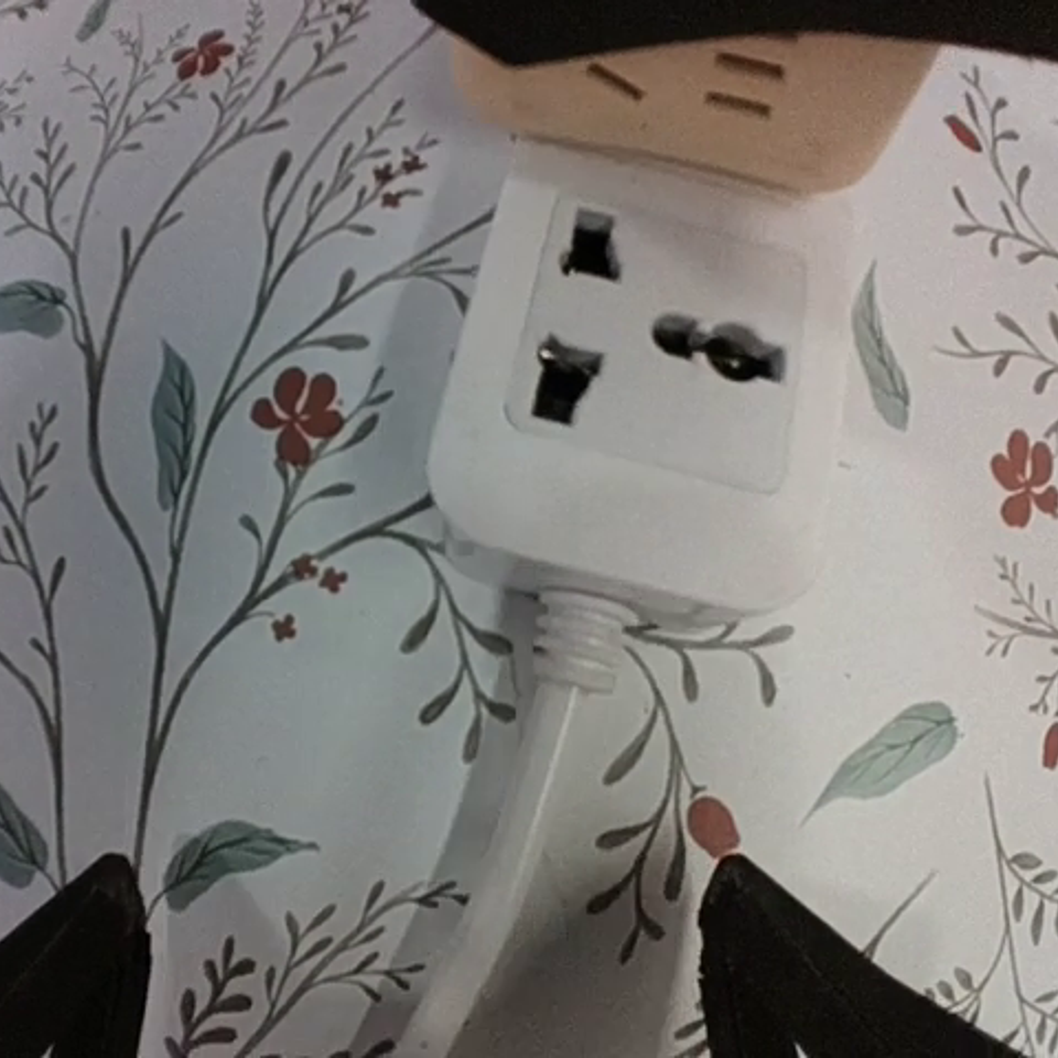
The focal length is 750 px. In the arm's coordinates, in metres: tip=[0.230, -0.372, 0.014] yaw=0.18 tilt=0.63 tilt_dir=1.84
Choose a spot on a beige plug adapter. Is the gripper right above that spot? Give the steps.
Beige plug adapter: pixel (783, 111)
Spot straight below the gripper: (427, 884)
Error right in the image ≈ 0.044 m
Error up in the image ≈ 0.094 m
Image right, in the arm's axes = (cos(yaw), sin(yaw)) = (cos(0.18), sin(0.18)) = (0.984, 0.179)
Image up, in the arm's axes = (-sin(yaw), cos(yaw)) = (-0.179, 0.984)
Move = error right × image right + error up × image up = 0.044 × (0.984, 0.179) + 0.094 × (-0.179, 0.984) = (0.026, 0.100) m
Goal = tip + move = (0.230, -0.372) + (0.026, 0.100) = (0.256, -0.272) m
Distance to move = √(0.026² + 0.100²) = 0.103 m
Lined up (within 0.02 m)? 0.103 ≥ 0.02, so no
